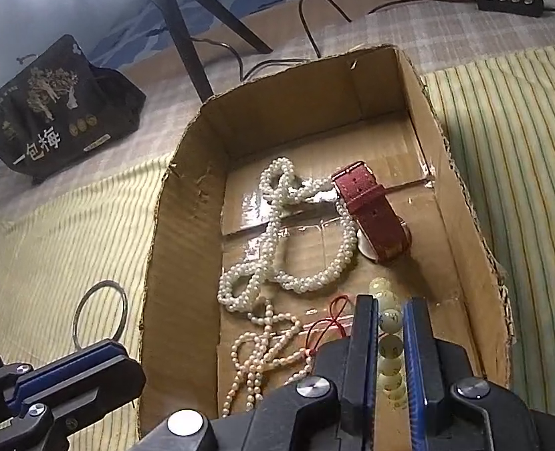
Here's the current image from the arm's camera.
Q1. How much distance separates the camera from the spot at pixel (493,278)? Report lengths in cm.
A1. 14.7 cm.

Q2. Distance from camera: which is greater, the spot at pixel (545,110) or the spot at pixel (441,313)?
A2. The spot at pixel (545,110).

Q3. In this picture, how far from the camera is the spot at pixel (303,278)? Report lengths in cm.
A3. 25.9 cm.

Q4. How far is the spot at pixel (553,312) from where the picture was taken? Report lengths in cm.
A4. 17.8 cm.

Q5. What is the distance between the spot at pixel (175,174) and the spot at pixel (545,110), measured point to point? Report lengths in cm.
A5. 27.0 cm.

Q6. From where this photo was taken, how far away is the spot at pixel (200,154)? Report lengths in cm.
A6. 31.4 cm.

